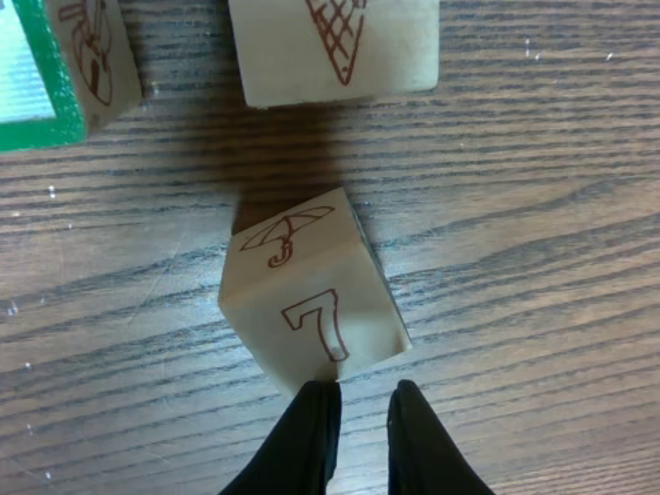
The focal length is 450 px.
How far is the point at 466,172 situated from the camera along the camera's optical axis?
0.356 ft

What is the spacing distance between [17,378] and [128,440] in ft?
0.119

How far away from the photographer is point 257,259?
0.307ft

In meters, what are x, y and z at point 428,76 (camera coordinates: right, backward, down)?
(0.015, -0.068, -0.026)

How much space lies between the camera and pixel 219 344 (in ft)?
0.411

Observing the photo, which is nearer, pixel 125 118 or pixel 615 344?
pixel 125 118

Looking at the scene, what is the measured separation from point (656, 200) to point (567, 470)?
0.376 feet

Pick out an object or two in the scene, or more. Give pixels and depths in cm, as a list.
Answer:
- wooden block (319,69): 6.7 cm
- cone cube (376,40): 6.5 cm

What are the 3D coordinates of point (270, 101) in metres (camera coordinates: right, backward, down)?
(-0.009, -0.068, -0.022)

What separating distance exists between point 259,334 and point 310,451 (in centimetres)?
2.7

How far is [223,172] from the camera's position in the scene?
0.103 metres

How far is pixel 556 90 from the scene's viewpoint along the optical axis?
10.1 cm

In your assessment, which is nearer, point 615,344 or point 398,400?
point 398,400

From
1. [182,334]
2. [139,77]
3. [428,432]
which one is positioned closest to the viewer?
[428,432]

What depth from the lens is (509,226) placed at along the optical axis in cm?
11.7

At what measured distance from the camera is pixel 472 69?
9.7cm

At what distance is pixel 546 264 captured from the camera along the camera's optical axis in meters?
0.123

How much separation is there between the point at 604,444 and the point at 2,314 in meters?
0.203
